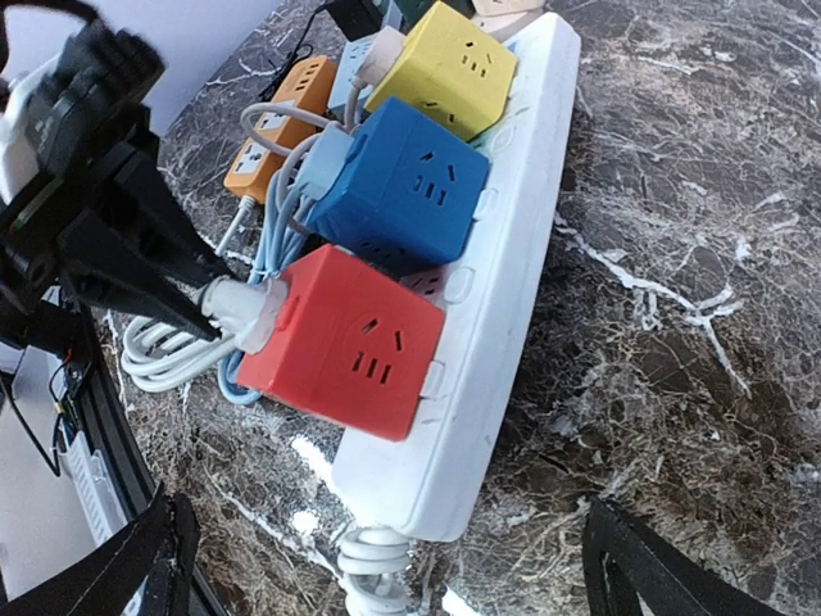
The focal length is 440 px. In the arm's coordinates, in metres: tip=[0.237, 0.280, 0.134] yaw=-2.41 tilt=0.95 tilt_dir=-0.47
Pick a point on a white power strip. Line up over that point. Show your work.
White power strip: at (417, 484)
Where the gripper would land: (517, 505)
Error right in the picture: about -0.021 m
Error up in the picture: about 0.012 m
Picture right, in the arm's axes = (cos(yaw), sin(yaw)) = (cos(-2.41), sin(-2.41)) = (-0.744, -0.668)
Picture up, in the arm's axes = (-sin(yaw), cos(yaw)) = (0.668, -0.744)
Move = error right * picture right + error up * picture up = -0.021 * (-0.744, -0.668) + 0.012 * (0.668, -0.744) = (0.024, 0.005) m
New position = tip + move = (0.237, 0.280) + (0.024, 0.005) = (0.261, 0.285) m
Distance to move = sqrt(0.024^2 + 0.005^2) = 0.025 m
Lined up to begin with (within 0.02 m)? 0.025 >= 0.02, so no
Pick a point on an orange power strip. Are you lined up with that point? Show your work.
Orange power strip: at (305, 86)
Where the gripper would land: (517, 505)
Error right in the picture: about -0.145 m
Error up in the picture: about 0.349 m
Picture right, in the arm's axes = (cos(yaw), sin(yaw)) = (cos(-2.41), sin(-2.41)) = (-0.744, -0.668)
Picture up, in the arm's axes = (-sin(yaw), cos(yaw)) = (0.668, -0.744)
Move = error right * picture right + error up * picture up = -0.145 * (-0.744, -0.668) + 0.349 * (0.668, -0.744) = (0.341, -0.163) m
New position = tip + move = (0.237, 0.280) + (0.341, -0.163) = (0.578, 0.117) m
Distance to move = sqrt(0.341^2 + (-0.163)^2) = 0.378 m
Lined up (within 0.02 m)? 0.378 >= 0.02, so no
